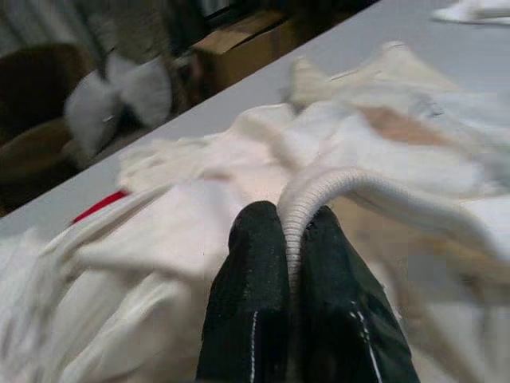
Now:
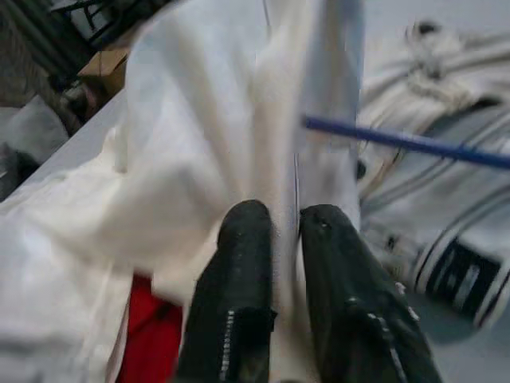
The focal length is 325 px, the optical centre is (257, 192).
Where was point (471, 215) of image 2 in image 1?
out of view
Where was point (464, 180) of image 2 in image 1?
out of view
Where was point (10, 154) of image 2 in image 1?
[119, 102]
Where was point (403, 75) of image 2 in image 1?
out of view
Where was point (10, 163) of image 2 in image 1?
[116, 110]
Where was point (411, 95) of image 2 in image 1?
out of view
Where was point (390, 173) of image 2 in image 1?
out of view
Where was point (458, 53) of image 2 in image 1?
out of view
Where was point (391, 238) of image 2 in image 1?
out of view
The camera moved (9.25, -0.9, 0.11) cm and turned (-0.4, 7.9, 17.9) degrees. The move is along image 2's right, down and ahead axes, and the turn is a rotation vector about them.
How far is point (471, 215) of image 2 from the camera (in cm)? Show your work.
Match in image 1: out of view, so can't triangulate
Estimated depth ≈ 16.9 cm
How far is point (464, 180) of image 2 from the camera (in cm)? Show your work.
Match in image 1: out of view, so can't triangulate
Estimated depth ≈ 19.1 cm
